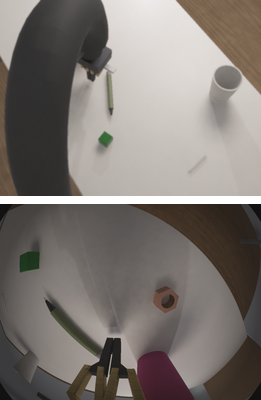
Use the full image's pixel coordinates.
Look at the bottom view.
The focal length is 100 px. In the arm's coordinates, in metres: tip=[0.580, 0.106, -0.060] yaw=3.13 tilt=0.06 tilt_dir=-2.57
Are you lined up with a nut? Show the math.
Nut: pixel (169, 303)
Where the gripper would land: (114, 335)
Gap right in the image ≈ 0.069 m
Gap up in the image ≈ 0.051 m
Image right, in the arm's axes = (cos(yaw), sin(yaw)) = (cos(3.13), sin(3.13)) = (-1.000, 0.012)
Image up, in the arm's axes = (-sin(yaw), cos(yaw)) = (-0.012, -1.000)
Move = gap right · image right + gap up · image up = 0.069 · (-1.000, 0.012) + 0.051 · (-0.012, -1.000) = (-0.070, -0.050) m
Target = tip + move = (0.580, 0.106) + (-0.070, -0.050) = (0.510, 0.056) m
Length of the move = √((-0.070)² + (-0.050)²) = 0.086 m
Lined up (within 0.02 m)? 0.086 ≥ 0.02, so no
